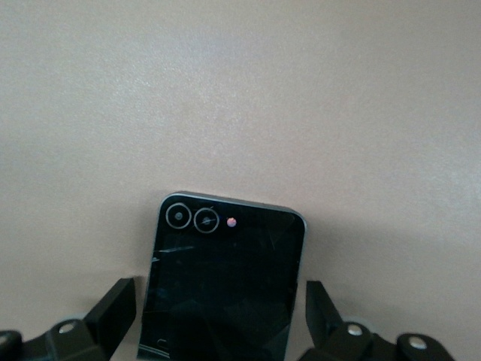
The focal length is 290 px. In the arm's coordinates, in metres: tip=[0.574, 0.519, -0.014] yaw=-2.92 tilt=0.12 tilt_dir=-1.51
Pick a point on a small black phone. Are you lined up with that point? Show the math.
Small black phone: pixel (222, 285)
Going straight down, the gripper lands at: (223, 287)
Gap right in the image ≈ 0.001 m
Gap up in the image ≈ 0.008 m
Image right, in the arm's axes = (cos(yaw), sin(yaw)) = (cos(-2.92), sin(-2.92)) = (-0.976, -0.220)
Image up, in the arm's axes = (-sin(yaw), cos(yaw)) = (0.220, -0.976)
Move = gap right × image right + gap up × image up = 0.001 × (-0.976, -0.220) + 0.008 × (0.220, -0.976) = (0.001, -0.008) m
New position = tip + move = (0.574, 0.519) + (0.001, -0.008) = (0.575, 0.511) m
Length of the move = √(0.001² + (-0.008)²) = 0.008 m
Lined up (within 0.02 m)? 0.008 < 0.02, so yes
